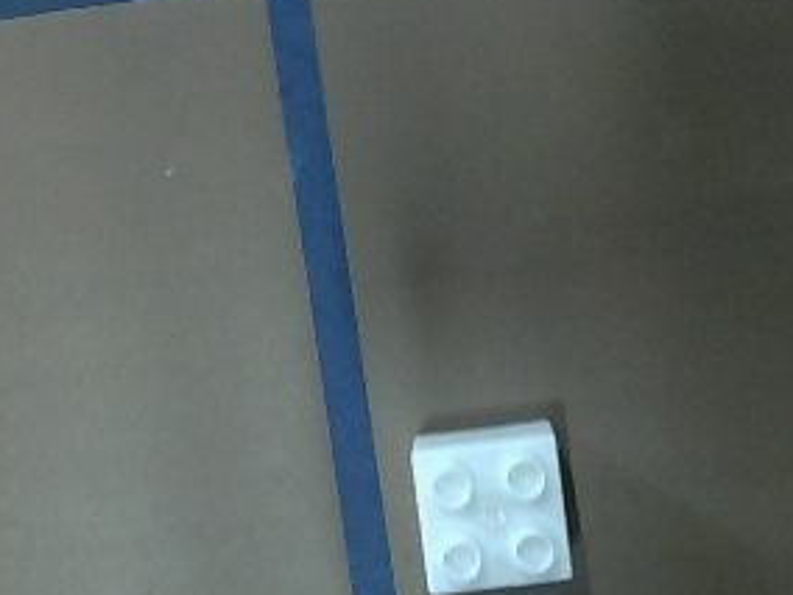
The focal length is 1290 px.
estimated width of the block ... 3.2 cm
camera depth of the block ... 28.8 cm
